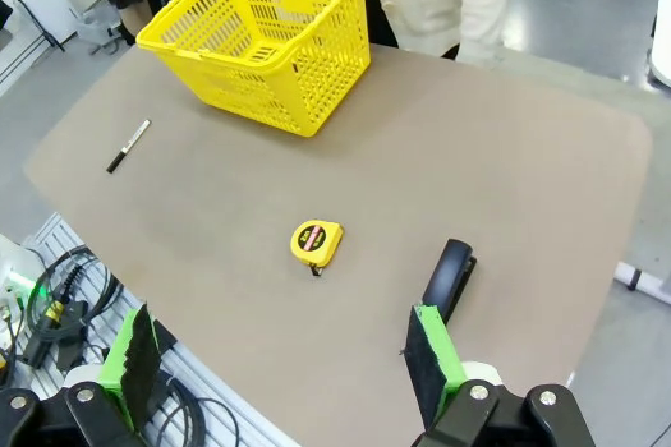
Prompt: which direction in depth does the tape measure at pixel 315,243 travel to get to the basket at pixel 263,36: farther from the camera or closer to it?
Response: farther

Prompt: which way does the basket at pixel 263,36 move in the image to get to the tape measure, up or down?
Response: down

Prompt: Quick check: is the tape measure less than 0.03m wide?
Response: No.

